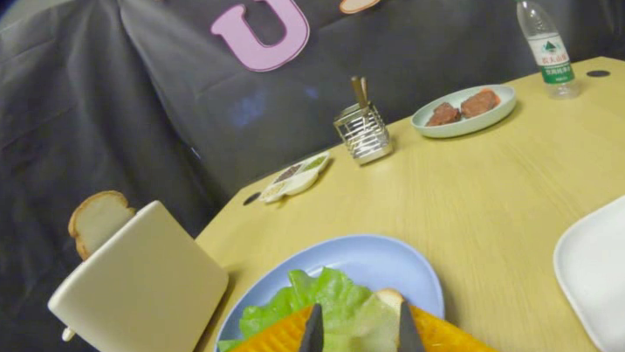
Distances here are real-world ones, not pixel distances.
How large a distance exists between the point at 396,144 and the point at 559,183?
1.257 feet

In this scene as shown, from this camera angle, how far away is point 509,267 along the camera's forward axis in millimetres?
165

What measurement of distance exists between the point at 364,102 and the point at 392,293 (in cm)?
43.0

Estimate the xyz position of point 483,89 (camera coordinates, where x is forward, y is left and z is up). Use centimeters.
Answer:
(50.7, -35.0, 22.2)

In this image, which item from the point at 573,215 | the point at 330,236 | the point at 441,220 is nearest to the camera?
the point at 573,215

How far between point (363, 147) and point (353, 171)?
0.193 feet

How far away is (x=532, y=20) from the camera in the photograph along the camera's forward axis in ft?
0.994

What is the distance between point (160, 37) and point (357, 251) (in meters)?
1.195

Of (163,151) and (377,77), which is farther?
(163,151)

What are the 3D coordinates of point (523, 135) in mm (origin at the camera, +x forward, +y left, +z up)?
(324, -294, 74)

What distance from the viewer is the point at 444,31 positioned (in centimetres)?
65.1

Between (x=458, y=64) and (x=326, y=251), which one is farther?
(x=458, y=64)

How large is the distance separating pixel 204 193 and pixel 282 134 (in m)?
0.394

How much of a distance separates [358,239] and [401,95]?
2.150 feet

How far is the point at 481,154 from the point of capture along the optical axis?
1.133ft

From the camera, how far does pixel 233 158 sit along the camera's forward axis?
104.1 centimetres

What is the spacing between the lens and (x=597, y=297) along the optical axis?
0.089 metres

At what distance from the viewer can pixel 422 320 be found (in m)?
0.113

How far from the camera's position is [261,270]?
0.386m

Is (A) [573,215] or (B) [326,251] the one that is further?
(B) [326,251]

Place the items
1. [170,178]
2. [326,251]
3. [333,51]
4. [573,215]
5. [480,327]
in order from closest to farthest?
[480,327] → [573,215] → [326,251] → [333,51] → [170,178]

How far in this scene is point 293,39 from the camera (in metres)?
0.810

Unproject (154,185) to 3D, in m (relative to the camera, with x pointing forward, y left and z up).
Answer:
(0.890, 0.552, -0.025)
